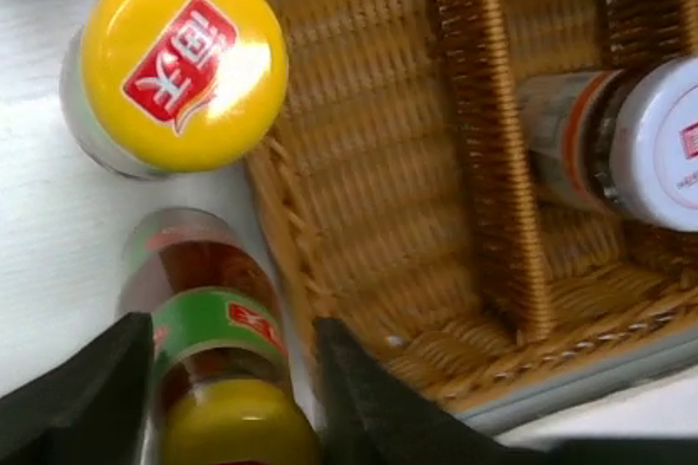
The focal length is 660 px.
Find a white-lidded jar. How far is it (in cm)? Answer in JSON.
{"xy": [680, 143], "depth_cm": 22.3}
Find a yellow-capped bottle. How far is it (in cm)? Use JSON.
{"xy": [173, 83], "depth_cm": 10.0}
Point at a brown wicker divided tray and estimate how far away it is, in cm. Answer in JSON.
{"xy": [408, 227], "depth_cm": 31.3}
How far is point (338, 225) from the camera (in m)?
0.305
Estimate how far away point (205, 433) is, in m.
0.115
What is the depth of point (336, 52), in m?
0.290
